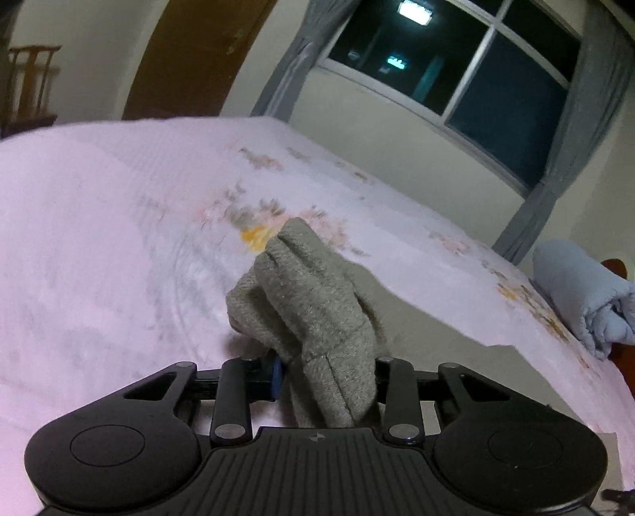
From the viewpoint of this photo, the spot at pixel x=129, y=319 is 14.4 cm away.
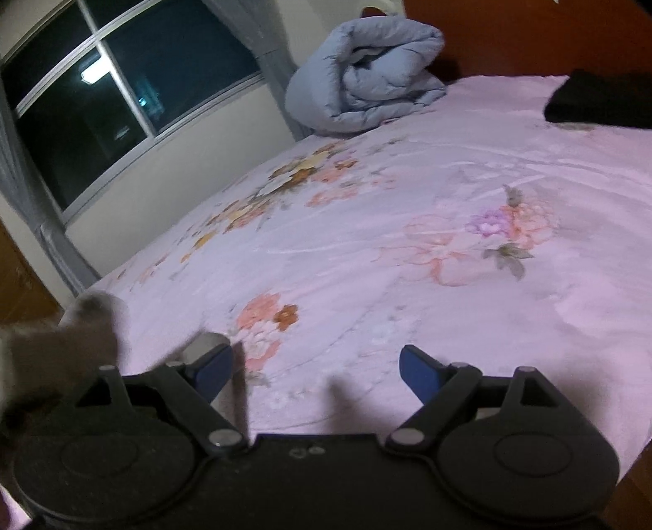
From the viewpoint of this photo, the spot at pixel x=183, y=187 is 157.8 cm away.
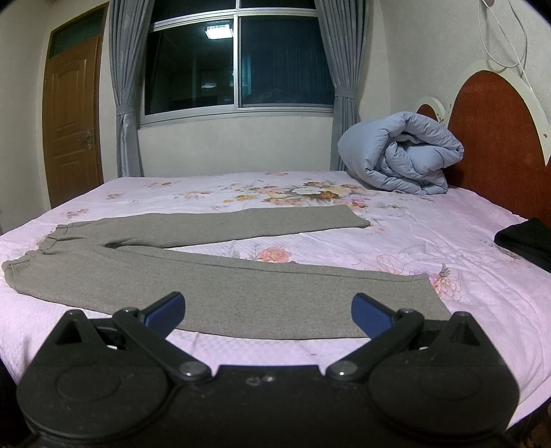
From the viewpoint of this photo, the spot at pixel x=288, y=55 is 161.1 cm away.
